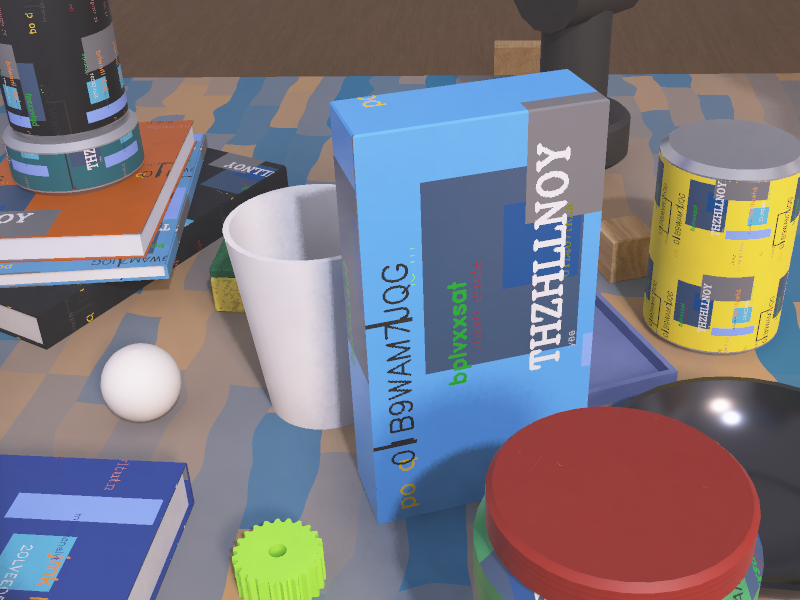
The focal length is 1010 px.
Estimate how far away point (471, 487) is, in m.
0.46
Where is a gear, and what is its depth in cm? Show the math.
Pixel: (279, 562)
Edge pixels: (232, 559), (323, 559)
Size in the image = 323 - 232 = 91 px
Physical size ~ 3.7 cm
Depth = focal length * physical size / size in the image = 1010 * 3.7 / 91 = 41.1 cm
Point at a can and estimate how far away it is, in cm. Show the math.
Pixel: (722, 235)
Edge pixels: (711, 354), (735, 120)
Size in the image = sqrt((735 - 711)**2 + (354 - 120)**2) = 235 px
Physical size ~ 12.5 cm
Depth = focal length * physical size / size in the image = 1010 * 12.5 / 235 = 53.7 cm
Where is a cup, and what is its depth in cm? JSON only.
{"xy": [295, 300], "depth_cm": 45.9}
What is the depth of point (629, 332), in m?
0.56
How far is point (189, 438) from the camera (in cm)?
50.8
